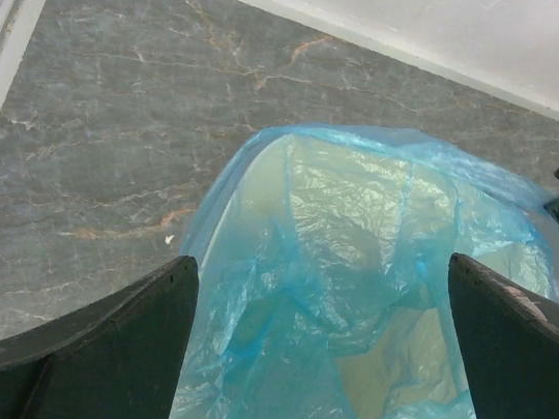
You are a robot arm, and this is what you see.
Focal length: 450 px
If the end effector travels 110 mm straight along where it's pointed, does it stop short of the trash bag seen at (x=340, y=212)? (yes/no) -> no
